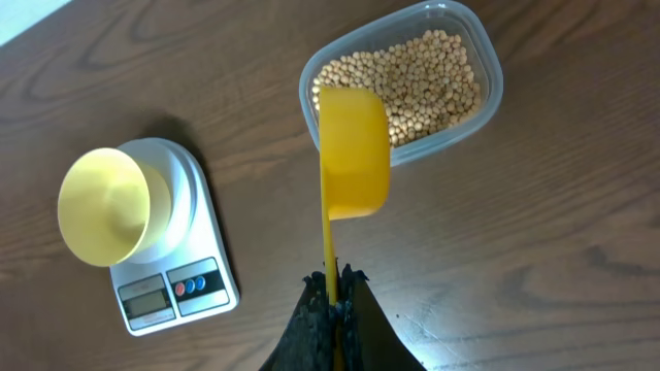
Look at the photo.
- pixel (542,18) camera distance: 316 mm
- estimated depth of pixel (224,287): 365 mm
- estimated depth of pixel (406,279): 331 mm
